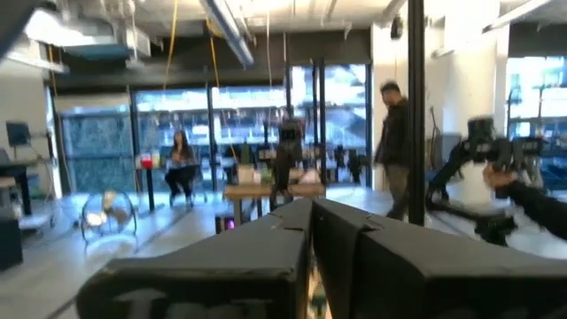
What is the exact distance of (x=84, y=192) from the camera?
499.9 cm

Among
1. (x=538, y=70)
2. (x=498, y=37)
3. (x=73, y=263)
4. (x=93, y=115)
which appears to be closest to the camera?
(x=73, y=263)

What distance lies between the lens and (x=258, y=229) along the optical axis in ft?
0.23

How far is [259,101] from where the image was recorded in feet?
16.34

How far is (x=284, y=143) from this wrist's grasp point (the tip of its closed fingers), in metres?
0.68

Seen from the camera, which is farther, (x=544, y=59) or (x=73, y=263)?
(x=544, y=59)

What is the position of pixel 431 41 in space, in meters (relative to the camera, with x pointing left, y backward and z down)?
(-2.261, -4.390, -1.871)

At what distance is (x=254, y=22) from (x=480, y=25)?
327.7cm

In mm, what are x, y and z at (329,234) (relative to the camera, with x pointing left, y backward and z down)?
(-12, -80, 20)

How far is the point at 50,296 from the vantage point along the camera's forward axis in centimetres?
232.5

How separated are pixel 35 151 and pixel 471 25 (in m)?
6.40

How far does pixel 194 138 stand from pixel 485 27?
466.1 cm

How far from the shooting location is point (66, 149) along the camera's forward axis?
4.98m

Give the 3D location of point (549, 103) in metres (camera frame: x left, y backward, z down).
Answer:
(-3.958, -4.251, -0.887)

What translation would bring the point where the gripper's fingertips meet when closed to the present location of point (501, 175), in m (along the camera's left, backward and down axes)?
(-0.548, -0.623, 0.016)

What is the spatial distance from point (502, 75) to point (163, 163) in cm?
511.7

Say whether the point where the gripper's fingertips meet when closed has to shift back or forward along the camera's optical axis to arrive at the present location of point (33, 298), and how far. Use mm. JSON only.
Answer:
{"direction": "forward", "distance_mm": 2206}

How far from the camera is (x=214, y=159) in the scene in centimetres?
499.2

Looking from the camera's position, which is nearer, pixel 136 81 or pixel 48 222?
pixel 48 222

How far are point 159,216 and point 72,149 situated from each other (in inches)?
85.90

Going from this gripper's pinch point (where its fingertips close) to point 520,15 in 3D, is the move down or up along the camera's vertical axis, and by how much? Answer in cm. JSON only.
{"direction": "up", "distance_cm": 186.1}

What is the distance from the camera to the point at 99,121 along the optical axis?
4967 millimetres

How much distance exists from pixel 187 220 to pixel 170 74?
2.56m

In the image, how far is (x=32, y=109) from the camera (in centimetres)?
451.9

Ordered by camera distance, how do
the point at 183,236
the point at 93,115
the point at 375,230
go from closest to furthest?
the point at 375,230
the point at 183,236
the point at 93,115

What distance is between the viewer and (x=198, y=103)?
4.99 metres

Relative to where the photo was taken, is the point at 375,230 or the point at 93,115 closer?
the point at 375,230
